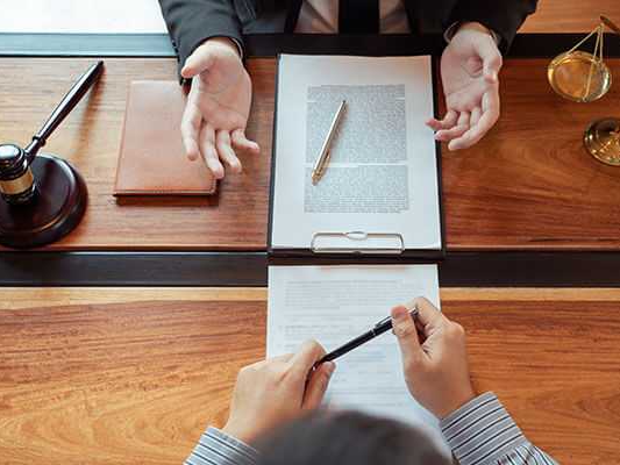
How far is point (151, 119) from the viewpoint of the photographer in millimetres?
977

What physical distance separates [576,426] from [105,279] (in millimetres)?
668

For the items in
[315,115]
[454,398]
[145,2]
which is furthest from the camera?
[145,2]

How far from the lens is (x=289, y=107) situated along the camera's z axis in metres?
0.99

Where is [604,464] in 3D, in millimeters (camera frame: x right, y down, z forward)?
(369, 291, 762)

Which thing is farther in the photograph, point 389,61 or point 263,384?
point 389,61

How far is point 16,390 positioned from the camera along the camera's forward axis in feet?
2.71

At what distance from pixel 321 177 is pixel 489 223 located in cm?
26

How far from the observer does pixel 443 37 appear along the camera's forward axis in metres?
1.04

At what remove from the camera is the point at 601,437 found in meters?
0.77

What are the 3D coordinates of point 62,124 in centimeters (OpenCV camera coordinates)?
(-39, -17, 99)

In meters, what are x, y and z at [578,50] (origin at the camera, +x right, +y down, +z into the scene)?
(0.45, -0.30, 1.01)

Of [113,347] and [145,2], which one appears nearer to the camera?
[113,347]

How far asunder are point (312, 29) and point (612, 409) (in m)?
0.85

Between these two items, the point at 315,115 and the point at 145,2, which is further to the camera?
the point at 145,2

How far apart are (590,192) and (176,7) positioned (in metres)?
0.73

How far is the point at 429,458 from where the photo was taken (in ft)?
1.66

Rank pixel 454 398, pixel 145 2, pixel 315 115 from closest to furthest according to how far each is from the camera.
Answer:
pixel 454 398
pixel 315 115
pixel 145 2

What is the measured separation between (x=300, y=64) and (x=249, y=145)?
0.20m

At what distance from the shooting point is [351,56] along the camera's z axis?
1.03m

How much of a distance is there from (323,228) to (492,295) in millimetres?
257

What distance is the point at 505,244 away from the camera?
88cm

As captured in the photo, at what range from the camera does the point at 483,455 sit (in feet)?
2.47
